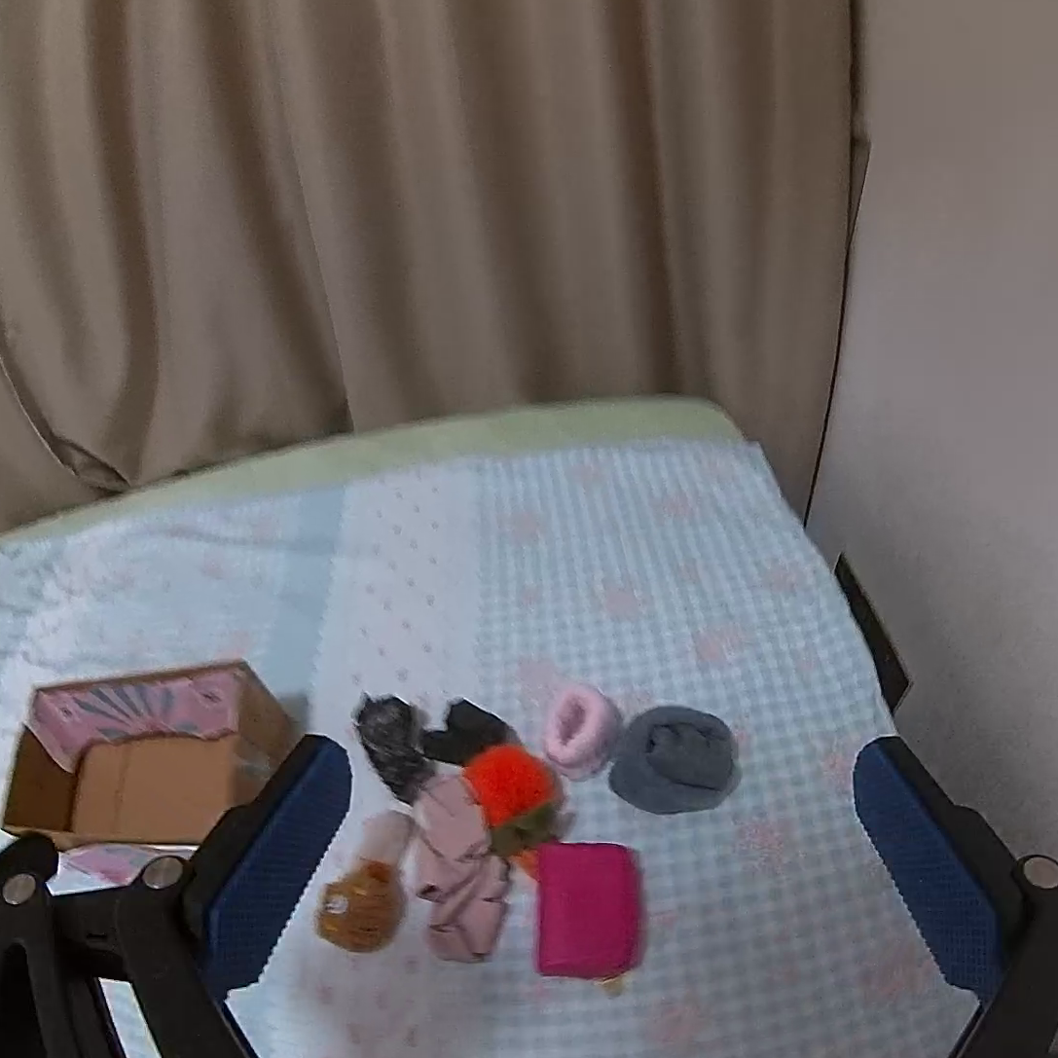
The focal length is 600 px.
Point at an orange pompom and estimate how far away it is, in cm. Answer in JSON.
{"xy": [507, 781], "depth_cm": 39.0}
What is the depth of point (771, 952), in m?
0.34
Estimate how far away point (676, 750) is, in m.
0.40
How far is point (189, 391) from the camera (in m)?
0.70
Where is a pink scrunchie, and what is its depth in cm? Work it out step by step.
Pixel: (583, 718)
Endpoints: (560, 772), (597, 691)
Span in the image = sqrt((597 - 560)**2 + (772 - 691)**2) = 89 px
Actual span ~ 6.6 cm
Distance = focal length * actual span / span in the image = 600 * 6.6 / 89 = 44.5 cm
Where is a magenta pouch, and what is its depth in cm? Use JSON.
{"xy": [588, 886], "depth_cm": 35.0}
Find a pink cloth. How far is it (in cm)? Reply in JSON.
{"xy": [463, 877], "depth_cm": 36.7}
